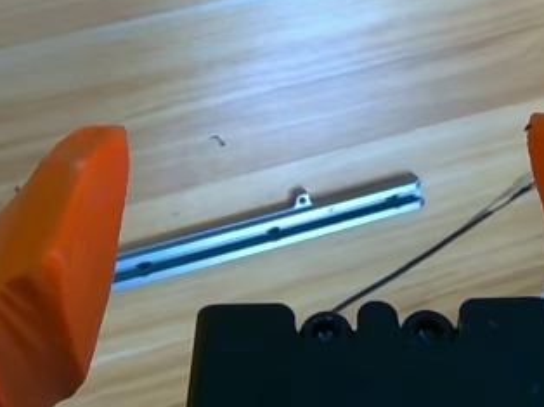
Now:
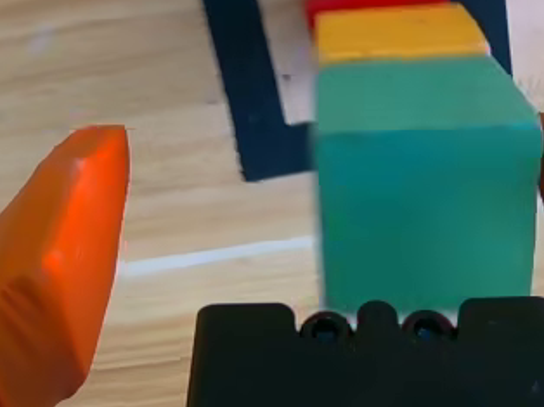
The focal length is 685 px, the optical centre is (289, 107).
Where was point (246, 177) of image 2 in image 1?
out of view
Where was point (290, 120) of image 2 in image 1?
out of view
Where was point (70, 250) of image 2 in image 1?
on the gripper
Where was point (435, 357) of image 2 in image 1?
on the gripper
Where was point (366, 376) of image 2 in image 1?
on the gripper
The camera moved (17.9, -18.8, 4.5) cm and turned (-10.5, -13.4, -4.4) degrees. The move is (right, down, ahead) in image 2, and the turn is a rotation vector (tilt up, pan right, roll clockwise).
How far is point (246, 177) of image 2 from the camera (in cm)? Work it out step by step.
In image 1: out of view, so can't triangulate
Depth by eye ≈ 25.8 cm
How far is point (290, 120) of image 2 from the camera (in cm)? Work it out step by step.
In image 1: out of view, so can't triangulate
Depth by eye ≈ 24.9 cm
